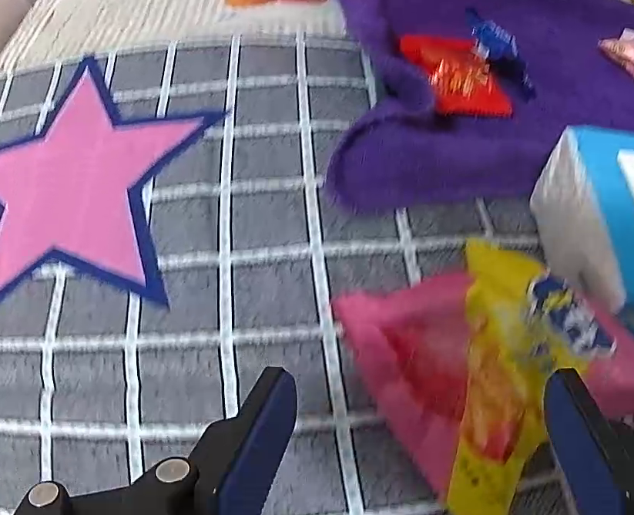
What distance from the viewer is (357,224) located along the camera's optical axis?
223 millimetres

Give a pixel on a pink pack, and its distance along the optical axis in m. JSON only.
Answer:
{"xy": [421, 368], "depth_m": 0.164}

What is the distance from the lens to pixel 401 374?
16.8 cm

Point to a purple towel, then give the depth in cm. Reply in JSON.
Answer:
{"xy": [552, 90], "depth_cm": 27.8}

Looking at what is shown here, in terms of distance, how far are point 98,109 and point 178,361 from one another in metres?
0.171

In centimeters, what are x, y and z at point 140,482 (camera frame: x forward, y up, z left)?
(7.5, -3.9, 3.4)

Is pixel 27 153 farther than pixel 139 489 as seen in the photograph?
Yes

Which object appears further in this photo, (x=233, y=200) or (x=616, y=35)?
(x=616, y=35)

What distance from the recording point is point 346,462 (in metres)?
0.169

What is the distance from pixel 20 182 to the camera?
0.236 m

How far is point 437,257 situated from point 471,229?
2.5cm

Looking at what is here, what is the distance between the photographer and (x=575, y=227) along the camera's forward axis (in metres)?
0.182

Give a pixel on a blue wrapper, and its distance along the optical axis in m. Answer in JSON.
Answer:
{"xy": [494, 40], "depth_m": 0.246}

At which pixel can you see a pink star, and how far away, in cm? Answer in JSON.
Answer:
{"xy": [59, 190], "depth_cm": 23.3}

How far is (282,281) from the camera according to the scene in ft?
0.684

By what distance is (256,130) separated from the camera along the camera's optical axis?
25.3cm

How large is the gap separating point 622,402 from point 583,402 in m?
0.065

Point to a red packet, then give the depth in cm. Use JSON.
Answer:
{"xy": [464, 79], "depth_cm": 24.5}

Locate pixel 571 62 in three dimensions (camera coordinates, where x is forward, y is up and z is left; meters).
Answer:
(0.298, 0.150, -0.185)

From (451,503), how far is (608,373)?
0.072 meters

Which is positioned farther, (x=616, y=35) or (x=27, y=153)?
(x=616, y=35)

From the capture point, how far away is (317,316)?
20.0 centimetres

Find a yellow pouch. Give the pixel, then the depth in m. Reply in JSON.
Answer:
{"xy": [498, 398], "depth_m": 0.132}
